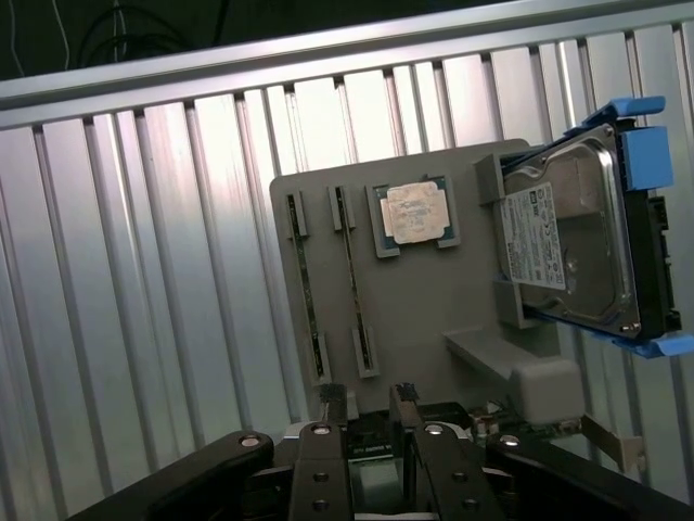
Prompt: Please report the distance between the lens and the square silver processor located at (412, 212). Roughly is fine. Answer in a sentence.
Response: The depth of the square silver processor located at (412, 212) is 13 in.

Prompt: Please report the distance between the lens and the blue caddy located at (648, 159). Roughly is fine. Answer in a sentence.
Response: The depth of the blue caddy located at (648, 159) is 7 in.

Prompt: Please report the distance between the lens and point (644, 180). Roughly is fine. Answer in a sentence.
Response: The depth of point (644, 180) is 7 in.

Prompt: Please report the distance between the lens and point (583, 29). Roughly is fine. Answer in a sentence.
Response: The depth of point (583, 29) is 13 in.

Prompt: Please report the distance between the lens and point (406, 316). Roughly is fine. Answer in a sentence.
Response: The depth of point (406, 316) is 13 in.

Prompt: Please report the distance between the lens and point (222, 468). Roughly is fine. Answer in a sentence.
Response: The depth of point (222, 468) is 4 in.

